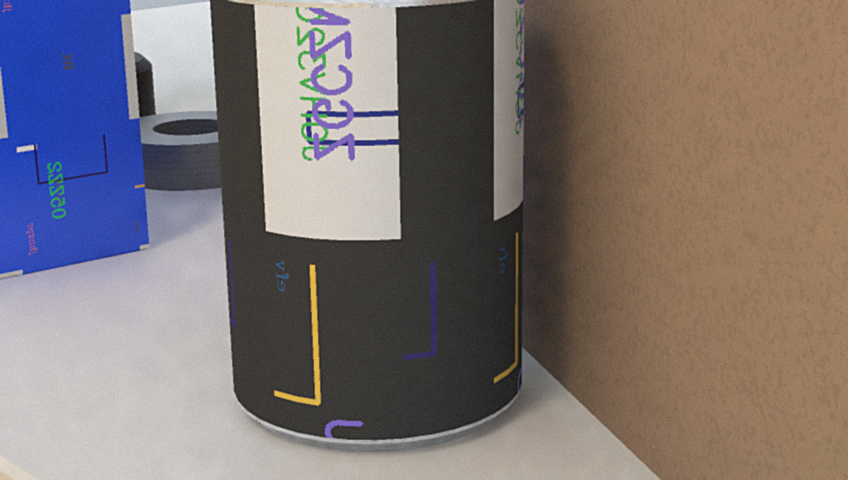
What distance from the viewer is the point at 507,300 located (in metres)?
0.329

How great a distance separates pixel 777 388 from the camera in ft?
0.841

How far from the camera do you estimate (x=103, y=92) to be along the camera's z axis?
1.491 ft

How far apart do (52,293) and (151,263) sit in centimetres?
3.9

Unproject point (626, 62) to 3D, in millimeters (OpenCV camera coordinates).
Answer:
(45, -39, 303)

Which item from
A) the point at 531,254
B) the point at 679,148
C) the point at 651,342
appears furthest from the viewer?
the point at 531,254

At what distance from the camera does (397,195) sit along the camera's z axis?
0.991 ft

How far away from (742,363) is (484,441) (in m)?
0.081

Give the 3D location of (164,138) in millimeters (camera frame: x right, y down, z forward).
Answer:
(-105, -41, 557)

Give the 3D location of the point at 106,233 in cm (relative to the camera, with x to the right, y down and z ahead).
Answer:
(-10.8, -0.2, 46.7)

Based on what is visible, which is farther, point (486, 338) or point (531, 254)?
point (531, 254)

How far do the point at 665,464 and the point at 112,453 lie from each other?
0.424 ft

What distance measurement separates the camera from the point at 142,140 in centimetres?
55.5

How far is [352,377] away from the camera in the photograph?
31.5cm

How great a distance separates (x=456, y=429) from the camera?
0.324m

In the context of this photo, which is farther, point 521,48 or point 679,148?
point 521,48

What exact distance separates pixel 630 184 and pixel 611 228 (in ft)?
0.052

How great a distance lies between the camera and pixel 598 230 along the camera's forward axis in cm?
32.7

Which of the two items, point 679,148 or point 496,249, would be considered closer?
point 679,148

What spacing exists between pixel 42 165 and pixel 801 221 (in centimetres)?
28.2

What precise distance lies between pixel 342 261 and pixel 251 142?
0.034 metres

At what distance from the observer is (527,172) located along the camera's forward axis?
36.8cm

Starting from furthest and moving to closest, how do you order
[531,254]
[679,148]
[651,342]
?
[531,254] → [651,342] → [679,148]
